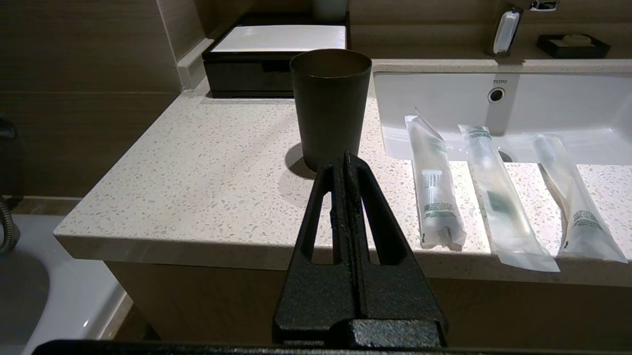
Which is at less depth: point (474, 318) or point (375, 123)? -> point (474, 318)
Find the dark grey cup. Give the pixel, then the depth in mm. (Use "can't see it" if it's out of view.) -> (330, 105), 297mm
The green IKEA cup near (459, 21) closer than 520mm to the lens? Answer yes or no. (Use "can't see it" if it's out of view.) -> can't see it
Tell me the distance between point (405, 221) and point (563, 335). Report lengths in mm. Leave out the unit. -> 252
